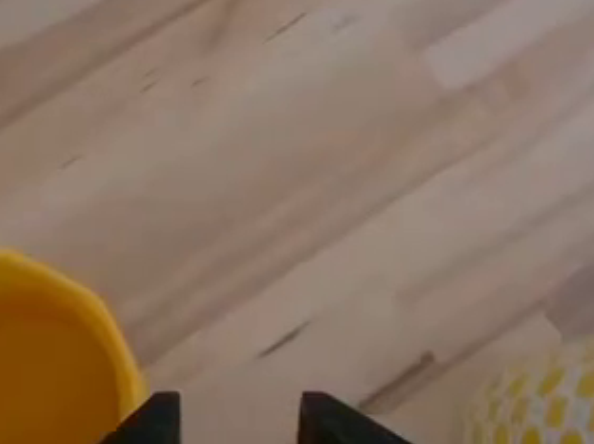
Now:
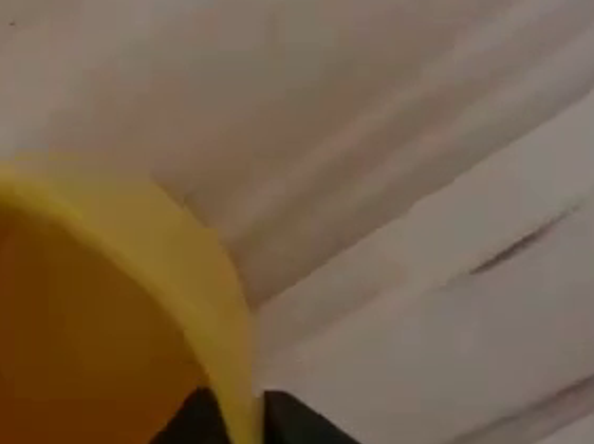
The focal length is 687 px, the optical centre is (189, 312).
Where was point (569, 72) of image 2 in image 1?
[303, 245]
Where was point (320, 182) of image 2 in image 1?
[169, 299]
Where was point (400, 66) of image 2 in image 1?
[214, 236]
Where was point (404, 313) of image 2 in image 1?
[221, 381]
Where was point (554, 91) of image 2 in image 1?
[297, 255]
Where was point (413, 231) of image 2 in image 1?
[224, 330]
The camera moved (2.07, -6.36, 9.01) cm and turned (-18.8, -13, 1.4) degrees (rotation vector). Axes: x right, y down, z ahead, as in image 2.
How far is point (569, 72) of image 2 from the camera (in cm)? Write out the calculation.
In image 1: (303, 245)
Lens distortion: small
With the camera's turn undone = (303, 245) rotated by (18.8, 13, -1.4) degrees = (489, -20)
Parallax in y = -20 - 72 = -92 px
Pixels from centre = -20 - 312 = -332 px
Depth = (focal length * move down - pixels from centre * move ahead) / parallax = (687 * (-6.36) - (-332) * 9.01) / (-92) = (-4369.32 - (-2991.32)) / (-92) = -1378 / (-92) = 15.0 cm
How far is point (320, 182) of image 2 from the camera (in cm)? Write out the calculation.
In image 1: (169, 299)
Lens distortion: small
With the camera's turn undone = (169, 299) rotated by (18.8, 13, -1.4) degrees = (329, 58)
Parallax in y = 58 - 182 = -124 px
Pixels from centre = 58 - 312 = -254 px
Depth = (focal length * move down - pixels from centre * move ahead) / parallax = (687 * (-6.36) - (-254) * 9.01) / (-124) = (-4369.32 - (-2288.54)) / (-124) = -2080.78 / (-124) = 16.8 cm
